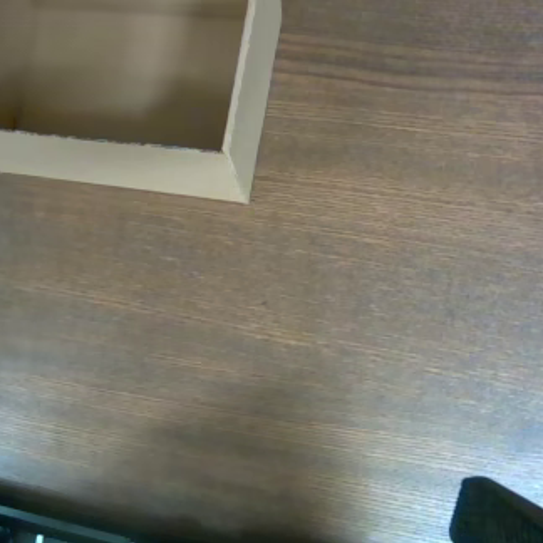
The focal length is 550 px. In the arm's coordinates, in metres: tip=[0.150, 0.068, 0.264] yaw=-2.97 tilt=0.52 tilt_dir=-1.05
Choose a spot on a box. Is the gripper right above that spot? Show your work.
Box: pixel (87, 91)
Going straight down, the gripper lands at: (277, 374)
Error right in the picture: about -0.139 m
Error up in the picture: about 0.208 m
Picture right, in the arm's axes = (cos(yaw), sin(yaw)) = (cos(-2.97), sin(-2.97)) = (-0.985, -0.171)
Picture up, in the arm's axes = (-sin(yaw), cos(yaw)) = (0.171, -0.985)
Move = error right * picture right + error up * picture up = -0.139 * (-0.985, -0.171) + 0.208 * (0.171, -0.985) = (0.172, -0.181) m
Goal = tip + move = (0.150, 0.068) + (0.172, -0.181) = (0.322, -0.113) m
Distance to move = sqrt(0.172^2 + (-0.181)^2) = 0.250 m
Lined up (within 0.02 m)? 0.250 >= 0.02, so no
